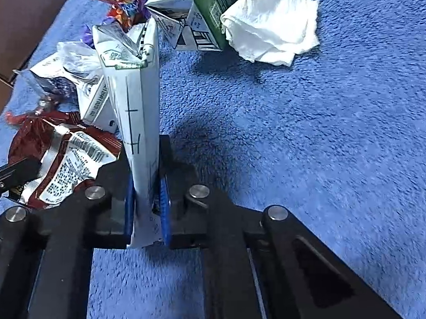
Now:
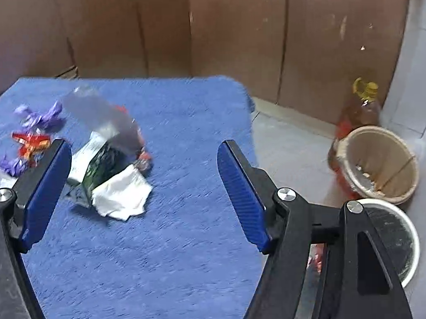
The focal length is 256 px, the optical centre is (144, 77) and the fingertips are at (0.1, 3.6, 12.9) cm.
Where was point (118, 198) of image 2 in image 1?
[269, 26]
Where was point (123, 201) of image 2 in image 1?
[279, 30]
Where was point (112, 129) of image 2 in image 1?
out of view
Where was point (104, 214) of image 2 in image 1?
[250, 59]
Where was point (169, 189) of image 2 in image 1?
[341, 4]
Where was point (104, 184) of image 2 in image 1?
[240, 2]
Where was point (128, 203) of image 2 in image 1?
[288, 34]
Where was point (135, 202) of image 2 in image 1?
[298, 29]
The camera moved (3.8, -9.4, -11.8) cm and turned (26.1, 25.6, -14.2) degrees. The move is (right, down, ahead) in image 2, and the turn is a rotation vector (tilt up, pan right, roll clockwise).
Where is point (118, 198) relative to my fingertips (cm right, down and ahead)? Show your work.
In image 1: (269, 26)
Lens distortion: too large to triangulate
Depth by eye ≈ 28.1 cm
Right of the camera ≈ -3.1 cm
Down from the camera ≈ 14.5 cm
From the fingertips = (right, down, depth) − fingertips = (-3.1, 14.5, 28.1) − (0.1, 3.6, 12.9) = (-3.2, 10.9, 15.2) cm
Would the fingertips close on that exact spot? no
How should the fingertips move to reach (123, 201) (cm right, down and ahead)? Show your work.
In image 1: (279, 30)
Lens distortion: too large to triangulate
Depth by eye ≈ 28.5 cm
Right of the camera ≈ -2.5 cm
Down from the camera ≈ 15.1 cm
From the fingertips = (right, down, depth) − fingertips = (-2.5, 15.1, 28.5) − (0.1, 3.6, 12.9) = (-2.6, 11.5, 15.6) cm
Would the fingertips close on that exact spot? no
